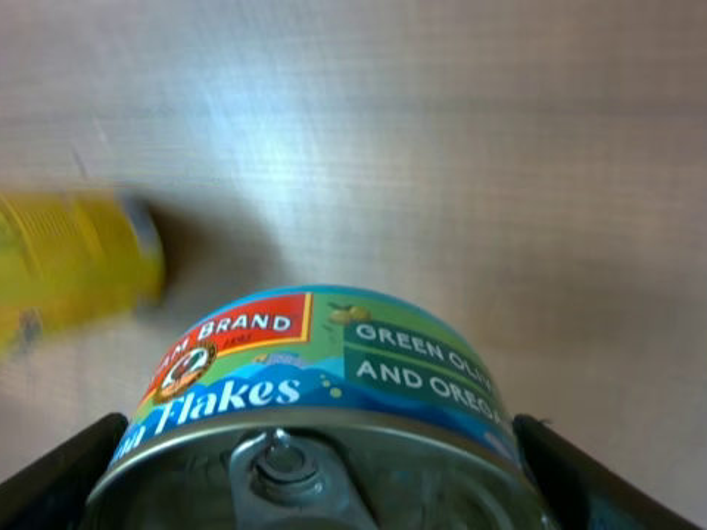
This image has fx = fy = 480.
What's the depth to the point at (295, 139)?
163 millimetres.
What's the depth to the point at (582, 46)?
127 millimetres.
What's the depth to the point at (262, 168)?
169 millimetres.
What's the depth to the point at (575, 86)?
129 millimetres.
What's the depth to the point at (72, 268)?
151 millimetres.
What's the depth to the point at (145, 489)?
68 millimetres.
